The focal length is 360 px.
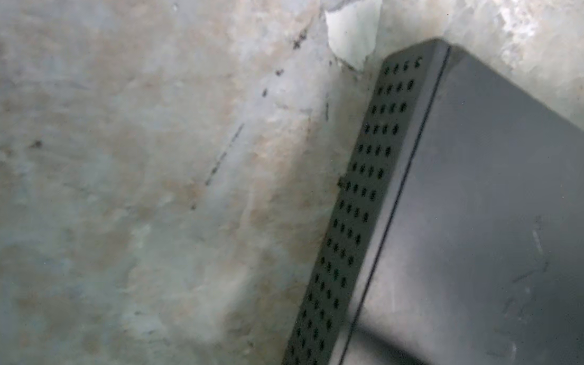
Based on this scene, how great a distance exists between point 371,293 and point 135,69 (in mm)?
70

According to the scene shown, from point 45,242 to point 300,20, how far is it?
75mm

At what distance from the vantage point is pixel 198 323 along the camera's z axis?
96mm

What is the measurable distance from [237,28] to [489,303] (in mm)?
90

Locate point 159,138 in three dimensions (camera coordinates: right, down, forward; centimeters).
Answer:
(-2.9, -0.9, 8.9)

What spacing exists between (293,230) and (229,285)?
0.83 inches

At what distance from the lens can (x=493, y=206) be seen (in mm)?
82

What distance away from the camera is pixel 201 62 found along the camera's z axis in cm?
8.8

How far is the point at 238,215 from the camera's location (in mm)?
94

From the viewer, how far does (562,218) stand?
0.291 ft

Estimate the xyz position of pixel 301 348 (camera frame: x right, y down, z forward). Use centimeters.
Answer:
(0.3, 4.1, 9.2)

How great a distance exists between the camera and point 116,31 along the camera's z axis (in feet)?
0.277

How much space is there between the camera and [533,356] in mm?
91

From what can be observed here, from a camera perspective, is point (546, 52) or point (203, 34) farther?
point (546, 52)

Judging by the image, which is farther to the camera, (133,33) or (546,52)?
(546,52)

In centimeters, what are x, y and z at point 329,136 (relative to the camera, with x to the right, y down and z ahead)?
(1.1, -1.2, 9.7)

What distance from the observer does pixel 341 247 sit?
8.8cm

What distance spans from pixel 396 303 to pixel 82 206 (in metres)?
0.073

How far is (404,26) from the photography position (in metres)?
0.098

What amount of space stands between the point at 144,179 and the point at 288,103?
3.8 cm
